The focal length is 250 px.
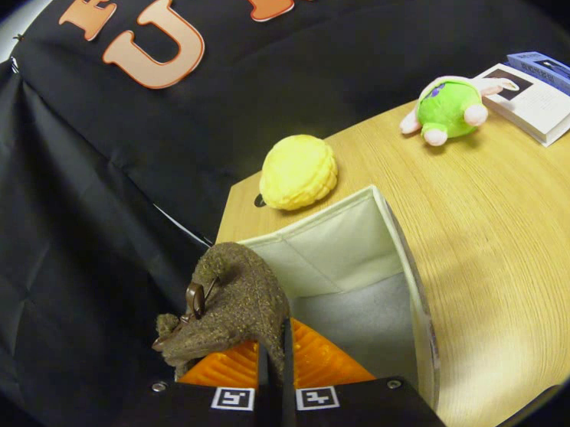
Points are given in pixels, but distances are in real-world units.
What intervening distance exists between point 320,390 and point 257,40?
713mm

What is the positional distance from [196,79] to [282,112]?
26.8 centimetres

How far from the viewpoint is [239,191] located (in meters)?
0.678

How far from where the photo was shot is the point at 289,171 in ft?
1.383

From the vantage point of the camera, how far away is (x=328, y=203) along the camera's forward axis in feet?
1.476

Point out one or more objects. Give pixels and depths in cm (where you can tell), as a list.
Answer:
- yellow plush ball (299,171): 41.5 cm
- brown suede shoe (239,299): 13.7 cm
- open beige fabric storage box (392,238)
- green plush toy (450,109): 29.7 cm
- wooden table (507,253)

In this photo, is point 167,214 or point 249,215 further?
point 167,214

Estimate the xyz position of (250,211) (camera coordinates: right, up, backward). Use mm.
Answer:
(-82, 5, -591)

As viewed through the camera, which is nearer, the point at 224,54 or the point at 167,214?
the point at 224,54

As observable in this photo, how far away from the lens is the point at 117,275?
0.610 meters

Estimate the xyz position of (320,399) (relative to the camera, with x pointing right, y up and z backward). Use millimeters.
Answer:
(13, -70, -60)

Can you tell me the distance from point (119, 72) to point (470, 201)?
36.54 inches

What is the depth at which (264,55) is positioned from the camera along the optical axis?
517mm

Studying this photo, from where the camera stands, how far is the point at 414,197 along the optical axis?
1.151ft

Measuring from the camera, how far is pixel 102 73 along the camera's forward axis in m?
0.507

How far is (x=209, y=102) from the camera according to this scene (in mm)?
621

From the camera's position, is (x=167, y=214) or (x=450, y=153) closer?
(x=450, y=153)

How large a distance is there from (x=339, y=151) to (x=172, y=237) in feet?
2.142
